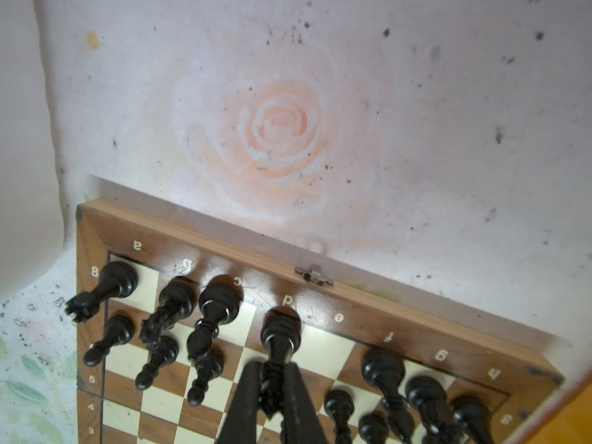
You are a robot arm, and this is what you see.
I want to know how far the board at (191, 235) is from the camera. about 11.9 cm
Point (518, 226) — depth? about 11.9 cm
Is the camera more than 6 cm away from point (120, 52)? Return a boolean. true
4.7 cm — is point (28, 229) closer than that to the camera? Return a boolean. false
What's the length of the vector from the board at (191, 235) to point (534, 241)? about 15.7 cm
